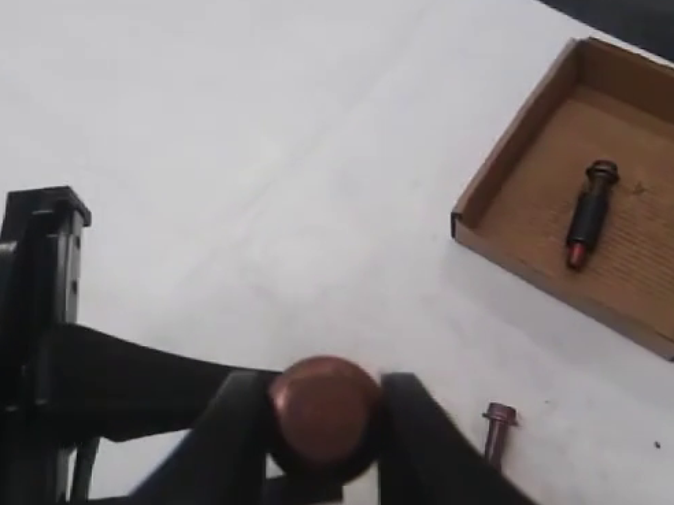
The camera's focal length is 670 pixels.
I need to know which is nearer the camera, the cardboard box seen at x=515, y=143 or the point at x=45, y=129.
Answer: The cardboard box seen at x=515, y=143.
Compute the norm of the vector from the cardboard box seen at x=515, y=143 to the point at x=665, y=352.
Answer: 6.0 inches.
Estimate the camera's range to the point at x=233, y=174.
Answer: 19.0 inches.
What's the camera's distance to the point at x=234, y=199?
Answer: 18.7 inches.
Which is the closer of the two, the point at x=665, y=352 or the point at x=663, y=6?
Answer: The point at x=665, y=352.
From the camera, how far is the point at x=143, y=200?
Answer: 19.0 inches.
